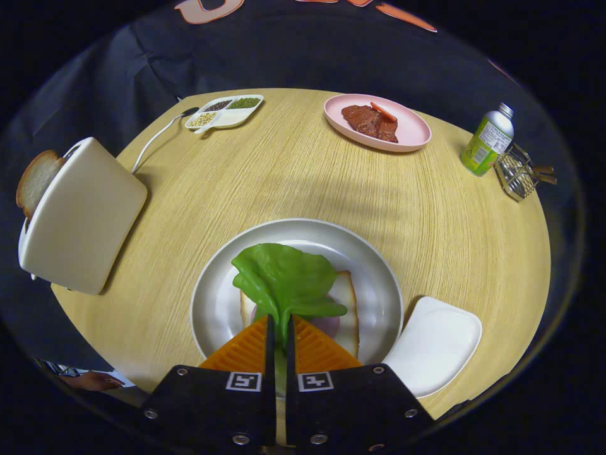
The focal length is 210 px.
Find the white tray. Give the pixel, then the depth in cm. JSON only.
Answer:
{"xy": [433, 344], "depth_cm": 15.8}

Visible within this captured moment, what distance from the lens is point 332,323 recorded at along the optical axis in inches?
6.65

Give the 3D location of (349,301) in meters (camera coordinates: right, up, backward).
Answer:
(0.046, -0.082, -0.186)

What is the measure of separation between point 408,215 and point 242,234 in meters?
0.203

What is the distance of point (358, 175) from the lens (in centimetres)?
27.6

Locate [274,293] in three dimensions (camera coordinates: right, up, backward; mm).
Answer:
(-20, -55, -142)

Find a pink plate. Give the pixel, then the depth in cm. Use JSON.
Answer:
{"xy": [408, 129], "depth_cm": 32.8}

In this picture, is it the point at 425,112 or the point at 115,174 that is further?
the point at 425,112

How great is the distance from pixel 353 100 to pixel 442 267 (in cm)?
40.3

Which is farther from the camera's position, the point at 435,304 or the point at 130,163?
the point at 130,163

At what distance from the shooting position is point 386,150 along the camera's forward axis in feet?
0.934

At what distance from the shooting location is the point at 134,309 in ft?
0.620

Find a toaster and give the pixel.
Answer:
[83,215]

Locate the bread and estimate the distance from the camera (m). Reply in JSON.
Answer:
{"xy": [349, 328], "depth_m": 0.172}

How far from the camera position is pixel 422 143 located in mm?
272

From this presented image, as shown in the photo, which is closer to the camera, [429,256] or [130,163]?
[429,256]

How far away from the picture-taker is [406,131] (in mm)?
326

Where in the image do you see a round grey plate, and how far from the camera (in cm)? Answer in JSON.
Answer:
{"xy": [213, 303], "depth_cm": 18.1}

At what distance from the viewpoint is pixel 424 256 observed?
21.6 centimetres

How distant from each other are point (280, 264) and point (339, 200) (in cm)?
13.9

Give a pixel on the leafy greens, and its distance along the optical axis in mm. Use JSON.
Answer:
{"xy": [285, 280], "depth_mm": 150}

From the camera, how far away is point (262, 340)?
0.101 m

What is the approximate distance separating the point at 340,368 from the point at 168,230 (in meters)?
0.278
